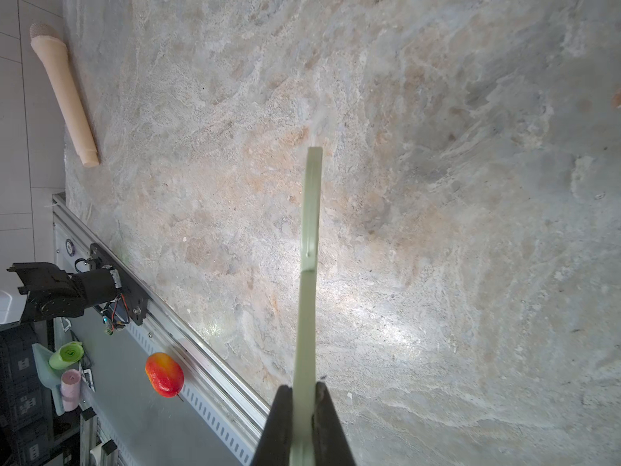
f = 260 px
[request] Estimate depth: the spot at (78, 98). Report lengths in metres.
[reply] 0.486 m.
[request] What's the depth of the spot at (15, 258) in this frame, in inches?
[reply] 23.7 in.
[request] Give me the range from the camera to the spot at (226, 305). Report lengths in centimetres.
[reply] 36.4 cm.
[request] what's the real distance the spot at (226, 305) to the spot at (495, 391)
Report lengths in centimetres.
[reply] 31.3 cm.
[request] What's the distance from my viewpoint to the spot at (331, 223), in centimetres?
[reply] 27.4 cm.
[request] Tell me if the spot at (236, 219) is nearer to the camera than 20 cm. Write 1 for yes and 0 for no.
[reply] 0
